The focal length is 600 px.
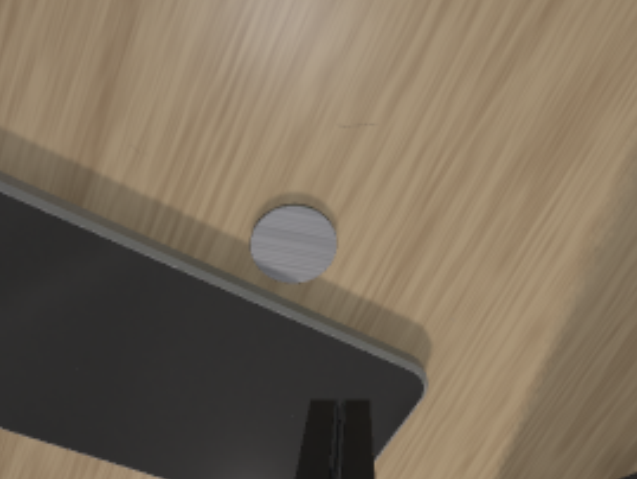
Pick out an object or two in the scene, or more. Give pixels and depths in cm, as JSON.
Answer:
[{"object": "phone", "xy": [107, 340], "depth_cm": 18.3}, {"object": "coin", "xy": [292, 243], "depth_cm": 17.9}]

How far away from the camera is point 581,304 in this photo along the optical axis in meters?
0.198

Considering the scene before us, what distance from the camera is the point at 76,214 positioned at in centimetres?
16.7

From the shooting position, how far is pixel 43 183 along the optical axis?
170 mm

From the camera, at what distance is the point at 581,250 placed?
188 millimetres

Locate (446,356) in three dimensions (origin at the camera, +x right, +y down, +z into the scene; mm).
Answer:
(44, 40, 203)

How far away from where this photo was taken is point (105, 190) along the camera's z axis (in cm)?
17.2

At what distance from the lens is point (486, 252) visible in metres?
0.187

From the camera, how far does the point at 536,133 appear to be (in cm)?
17.1

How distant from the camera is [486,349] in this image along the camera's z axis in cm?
20.3
